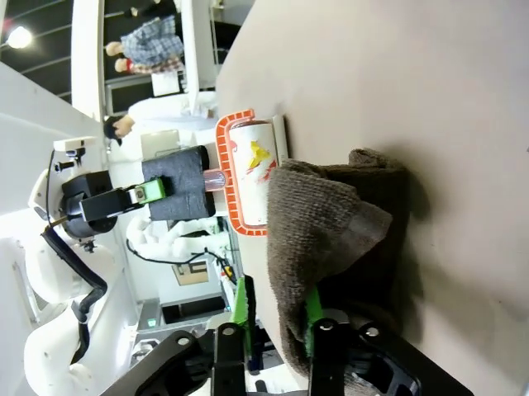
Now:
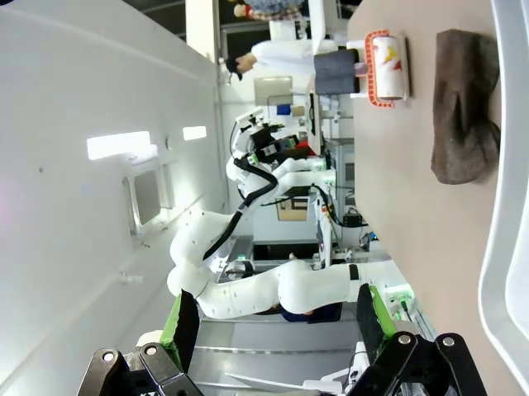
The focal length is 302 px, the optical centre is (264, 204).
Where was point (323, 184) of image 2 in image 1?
[217, 249]
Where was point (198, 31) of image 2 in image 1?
[83, 89]
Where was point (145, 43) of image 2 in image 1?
[25, 107]
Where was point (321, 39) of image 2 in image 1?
[196, 95]
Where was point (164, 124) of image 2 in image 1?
hidden
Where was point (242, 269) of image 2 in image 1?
[150, 349]
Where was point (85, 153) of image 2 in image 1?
out of view
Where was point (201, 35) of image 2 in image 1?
[85, 93]
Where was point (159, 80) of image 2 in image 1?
[41, 148]
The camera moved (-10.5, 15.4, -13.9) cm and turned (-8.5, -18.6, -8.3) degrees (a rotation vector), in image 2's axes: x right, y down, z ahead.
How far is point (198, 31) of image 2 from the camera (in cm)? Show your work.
In image 1: (83, 89)
Lens distortion: too large to triangulate
Estimated depth ≈ 462.3 cm
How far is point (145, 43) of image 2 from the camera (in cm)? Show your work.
In image 1: (25, 107)
Lens distortion: too large to triangulate
Estimated depth ≈ 288.0 cm
